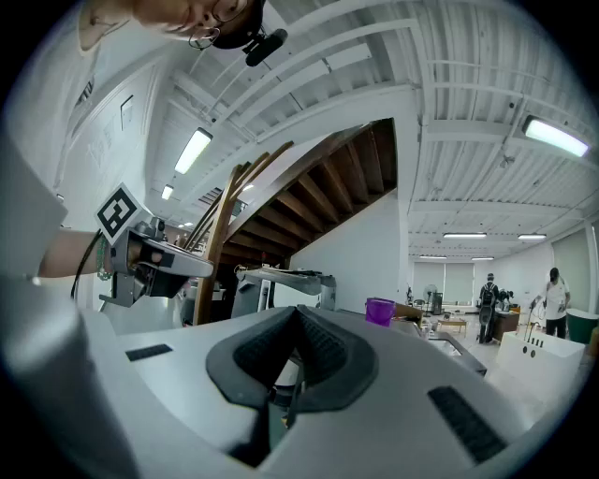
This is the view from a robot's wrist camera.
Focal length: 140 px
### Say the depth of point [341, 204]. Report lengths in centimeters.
It's roughly 193.3 cm from the lens.

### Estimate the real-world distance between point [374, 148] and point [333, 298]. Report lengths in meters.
Approximately 1.831 m.

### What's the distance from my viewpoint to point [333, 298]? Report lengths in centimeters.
It's 172.0 cm away.

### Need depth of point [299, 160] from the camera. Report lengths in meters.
1.263 m from the camera.

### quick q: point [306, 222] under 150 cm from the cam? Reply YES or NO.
NO.

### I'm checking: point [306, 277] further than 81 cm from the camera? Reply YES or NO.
YES.

